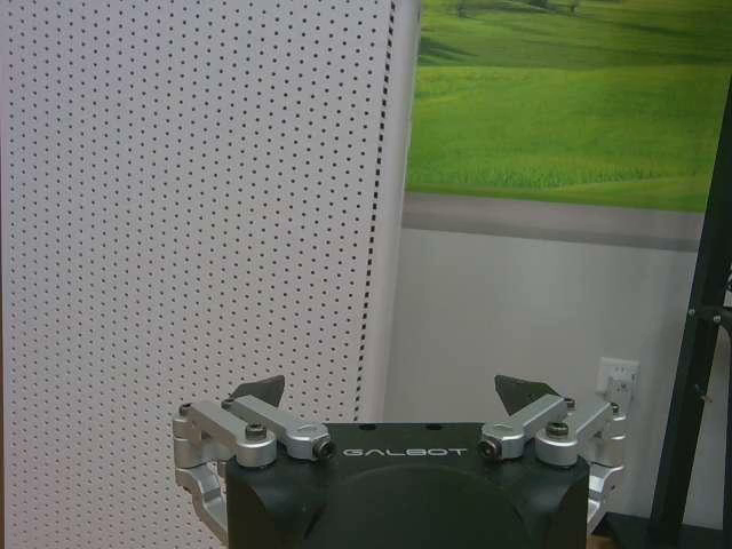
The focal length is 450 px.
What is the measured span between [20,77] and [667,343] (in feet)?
4.15

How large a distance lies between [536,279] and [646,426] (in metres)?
0.42

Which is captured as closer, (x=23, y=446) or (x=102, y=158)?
(x=102, y=158)

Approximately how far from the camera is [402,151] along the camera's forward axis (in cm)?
57.2

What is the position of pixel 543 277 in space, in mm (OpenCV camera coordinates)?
(401, -11, 1023)

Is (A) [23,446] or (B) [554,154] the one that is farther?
(B) [554,154]

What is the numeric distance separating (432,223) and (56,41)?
2.447ft

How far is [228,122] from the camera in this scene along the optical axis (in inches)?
22.00

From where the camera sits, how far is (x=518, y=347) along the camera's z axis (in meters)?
1.05

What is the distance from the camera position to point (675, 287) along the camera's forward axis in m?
0.98

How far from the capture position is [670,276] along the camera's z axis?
0.98 meters

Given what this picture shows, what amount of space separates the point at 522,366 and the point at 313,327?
65.9cm

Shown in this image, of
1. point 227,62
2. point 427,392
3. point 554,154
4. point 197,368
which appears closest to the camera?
point 227,62

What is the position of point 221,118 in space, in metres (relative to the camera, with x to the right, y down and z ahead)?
(-0.182, -0.205, 0.559)

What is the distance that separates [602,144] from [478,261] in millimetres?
362

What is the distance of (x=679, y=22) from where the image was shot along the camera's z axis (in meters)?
0.91

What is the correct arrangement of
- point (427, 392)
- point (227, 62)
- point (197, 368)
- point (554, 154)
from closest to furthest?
1. point (227, 62)
2. point (197, 368)
3. point (554, 154)
4. point (427, 392)

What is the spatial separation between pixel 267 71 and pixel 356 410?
17.34 inches

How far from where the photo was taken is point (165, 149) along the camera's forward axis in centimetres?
57.3

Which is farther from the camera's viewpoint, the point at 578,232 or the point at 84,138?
the point at 578,232

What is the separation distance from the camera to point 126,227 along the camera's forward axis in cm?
59.2

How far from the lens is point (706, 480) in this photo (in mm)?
1021

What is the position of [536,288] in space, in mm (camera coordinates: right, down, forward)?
(388, 15, 1028)
